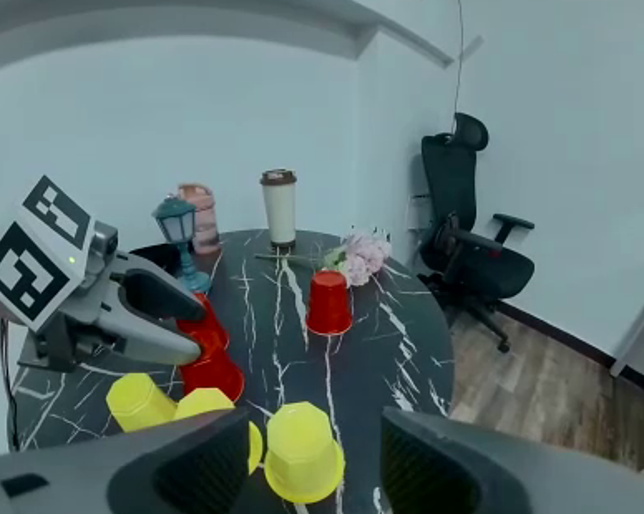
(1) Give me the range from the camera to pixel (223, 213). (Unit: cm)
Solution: 80.5 centimeters from the camera.
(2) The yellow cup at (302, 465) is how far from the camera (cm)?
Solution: The camera is 13.8 centimeters from the yellow cup at (302, 465).
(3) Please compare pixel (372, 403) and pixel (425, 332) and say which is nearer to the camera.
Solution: I'd say pixel (372, 403).
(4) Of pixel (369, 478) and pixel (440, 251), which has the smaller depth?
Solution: Pixel (369, 478), it seems.
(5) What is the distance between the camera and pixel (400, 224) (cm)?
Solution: Roughly 138.4 centimeters.
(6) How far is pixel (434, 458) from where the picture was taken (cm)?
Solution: I'd say 5.5 centimeters.
